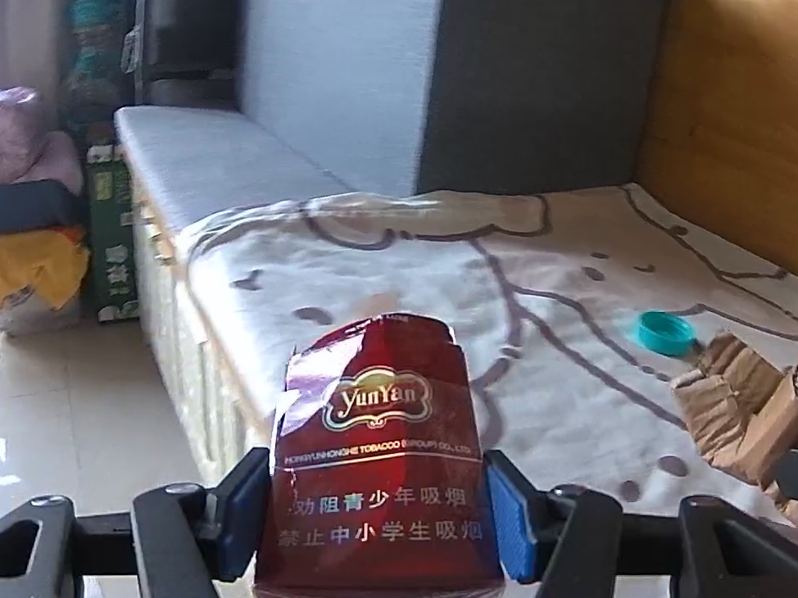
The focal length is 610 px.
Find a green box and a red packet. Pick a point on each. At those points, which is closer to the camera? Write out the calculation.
Green box: pixel (107, 171), depth: about 126.3 cm
Red packet: pixel (380, 515), depth: about 12.2 cm
Compare the depths: 12.2 < 126.3
Answer: red packet
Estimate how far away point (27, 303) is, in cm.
127.8
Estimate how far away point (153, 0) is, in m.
1.069
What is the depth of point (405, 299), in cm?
48.6
